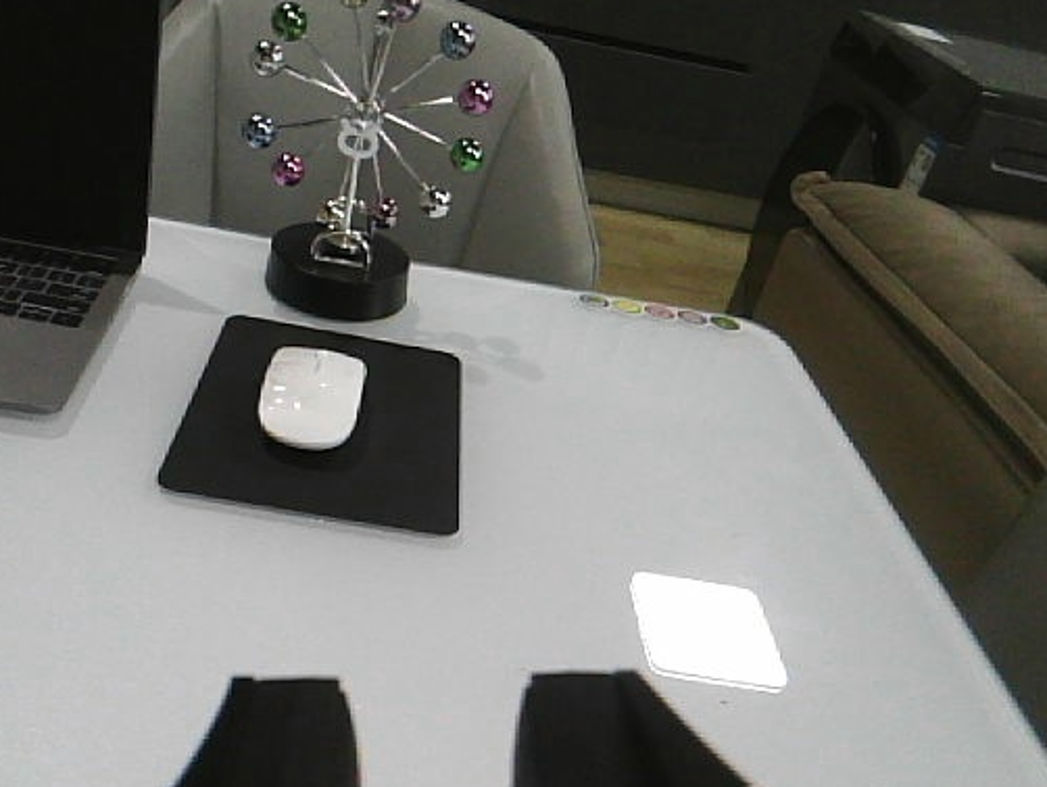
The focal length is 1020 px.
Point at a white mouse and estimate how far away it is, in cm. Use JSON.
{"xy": [309, 387], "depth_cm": 60.5}
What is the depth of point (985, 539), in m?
1.10
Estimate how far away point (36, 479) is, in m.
0.53
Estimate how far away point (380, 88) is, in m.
0.98
